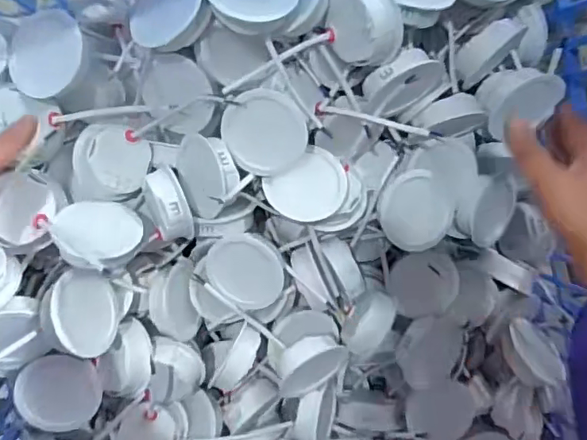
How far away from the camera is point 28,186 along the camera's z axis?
430mm

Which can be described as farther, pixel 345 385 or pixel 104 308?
pixel 345 385

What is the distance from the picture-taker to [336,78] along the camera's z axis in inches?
17.79

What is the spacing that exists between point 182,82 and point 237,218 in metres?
0.129

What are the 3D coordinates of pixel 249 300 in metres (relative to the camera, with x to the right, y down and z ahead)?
(-0.041, 0.072, 0.483)

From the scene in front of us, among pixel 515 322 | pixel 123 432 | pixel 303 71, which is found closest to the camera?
pixel 303 71

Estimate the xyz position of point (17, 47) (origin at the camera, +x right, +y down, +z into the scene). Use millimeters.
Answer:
(-232, -145, 417)

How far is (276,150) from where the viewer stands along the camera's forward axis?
1.419 feet

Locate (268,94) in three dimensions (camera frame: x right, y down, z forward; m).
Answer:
(-0.020, -0.100, 0.412)

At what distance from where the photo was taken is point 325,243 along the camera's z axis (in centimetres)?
52.6

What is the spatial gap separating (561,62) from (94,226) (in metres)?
0.437

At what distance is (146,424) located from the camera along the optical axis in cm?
51.3

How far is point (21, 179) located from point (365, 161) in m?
0.313

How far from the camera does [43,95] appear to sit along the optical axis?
42.1 centimetres

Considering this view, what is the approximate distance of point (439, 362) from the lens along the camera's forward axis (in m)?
0.555

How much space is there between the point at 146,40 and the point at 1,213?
185 millimetres

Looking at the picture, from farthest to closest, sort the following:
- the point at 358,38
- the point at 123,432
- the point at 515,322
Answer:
the point at 515,322
the point at 123,432
the point at 358,38

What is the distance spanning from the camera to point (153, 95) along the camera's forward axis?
0.456 m

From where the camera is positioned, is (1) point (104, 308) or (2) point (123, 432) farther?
(2) point (123, 432)

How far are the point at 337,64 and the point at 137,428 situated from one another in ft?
1.269

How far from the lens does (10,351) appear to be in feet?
1.367

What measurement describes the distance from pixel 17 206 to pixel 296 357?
0.274 meters

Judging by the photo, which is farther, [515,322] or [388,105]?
[515,322]
